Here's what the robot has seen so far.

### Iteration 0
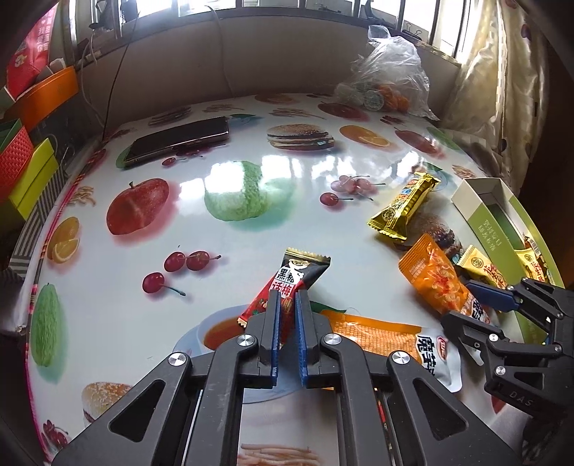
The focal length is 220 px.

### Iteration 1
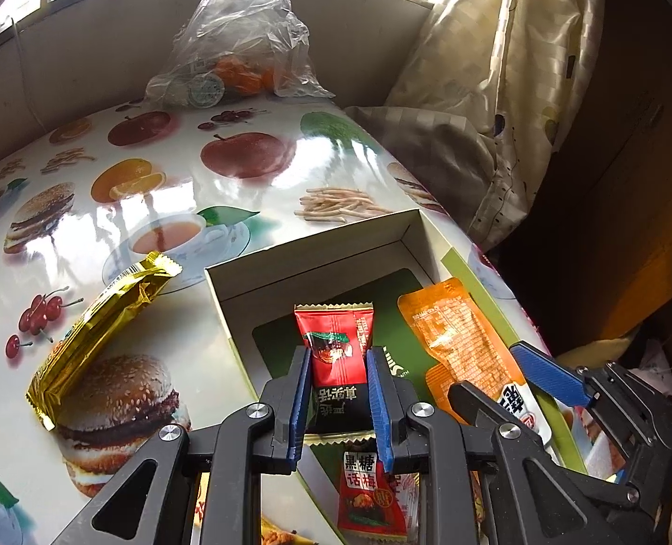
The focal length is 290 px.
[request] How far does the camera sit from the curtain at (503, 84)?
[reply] 36.4cm
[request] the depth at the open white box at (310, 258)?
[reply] 17.4cm
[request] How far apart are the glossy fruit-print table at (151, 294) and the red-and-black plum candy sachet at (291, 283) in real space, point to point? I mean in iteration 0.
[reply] 11.2cm
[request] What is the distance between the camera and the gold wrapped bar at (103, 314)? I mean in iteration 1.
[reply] 11.8cm
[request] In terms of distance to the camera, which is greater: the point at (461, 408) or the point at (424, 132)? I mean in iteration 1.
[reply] The point at (424, 132)
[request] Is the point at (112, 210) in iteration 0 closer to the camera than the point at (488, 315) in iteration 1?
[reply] No
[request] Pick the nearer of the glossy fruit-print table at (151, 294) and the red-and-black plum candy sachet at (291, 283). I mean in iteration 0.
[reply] The red-and-black plum candy sachet
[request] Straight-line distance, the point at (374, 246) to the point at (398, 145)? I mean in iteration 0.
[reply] 22.1cm
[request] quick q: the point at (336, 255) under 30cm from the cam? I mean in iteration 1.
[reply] Yes
